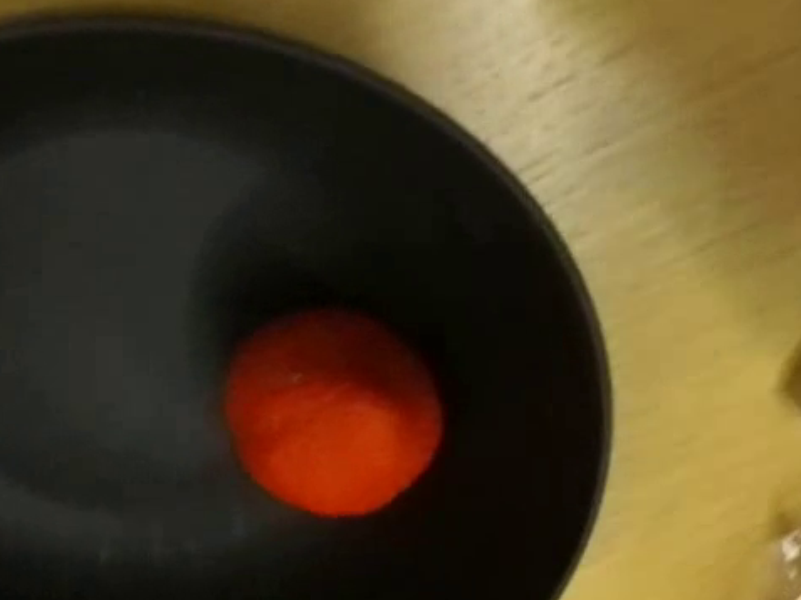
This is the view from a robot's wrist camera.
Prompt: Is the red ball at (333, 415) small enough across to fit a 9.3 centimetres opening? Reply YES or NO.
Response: YES

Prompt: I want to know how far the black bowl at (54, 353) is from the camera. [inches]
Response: 10 inches

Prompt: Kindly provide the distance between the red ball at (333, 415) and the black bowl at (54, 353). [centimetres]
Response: 7 centimetres

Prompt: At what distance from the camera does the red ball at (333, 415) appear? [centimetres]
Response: 24 centimetres

